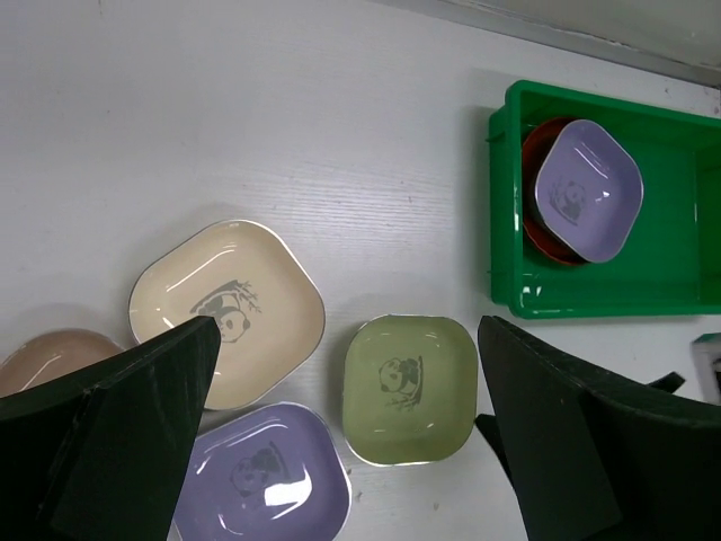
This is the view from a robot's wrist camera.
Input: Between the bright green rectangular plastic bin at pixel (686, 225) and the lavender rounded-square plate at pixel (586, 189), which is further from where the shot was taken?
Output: My answer is the bright green rectangular plastic bin.
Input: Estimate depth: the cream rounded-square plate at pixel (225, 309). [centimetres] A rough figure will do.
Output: Its depth is about 40 cm.
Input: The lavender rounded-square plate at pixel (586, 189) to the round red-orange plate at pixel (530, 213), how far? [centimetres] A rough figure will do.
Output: It comes to 10 cm.
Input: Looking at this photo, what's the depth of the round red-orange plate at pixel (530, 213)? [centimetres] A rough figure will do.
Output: Its depth is about 47 cm.
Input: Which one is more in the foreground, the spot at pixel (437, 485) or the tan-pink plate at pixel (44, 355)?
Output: The tan-pink plate at pixel (44, 355), I think.
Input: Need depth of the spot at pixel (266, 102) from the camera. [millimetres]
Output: It's 419 mm away.
